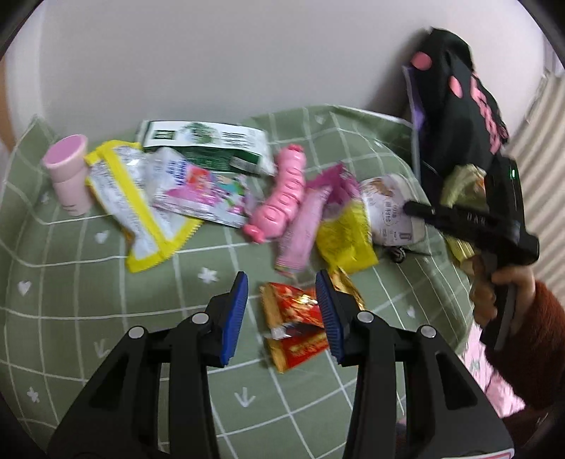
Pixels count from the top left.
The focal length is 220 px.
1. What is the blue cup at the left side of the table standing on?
The cup is pink, not blue, and it stands on the tablecloth.
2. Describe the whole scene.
A table covered with a patterned cloth has several colourful crumpled wrappers and a few pink items spread over it. Black gripper fingers reach in from the bottom edge. On the right, a person's hand holds another black device near a dark bag.
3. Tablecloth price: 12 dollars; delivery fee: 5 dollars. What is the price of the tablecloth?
The tablecloth costs 12 dollars.
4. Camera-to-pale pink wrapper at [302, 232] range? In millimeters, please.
Seen from the camera, the pale pink wrapper at [302, 232] lies at a depth of 205 millimetres.
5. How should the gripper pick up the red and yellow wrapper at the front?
Pinch a raised fold gently and lift straight up, so the cloth underneath isn't caught.
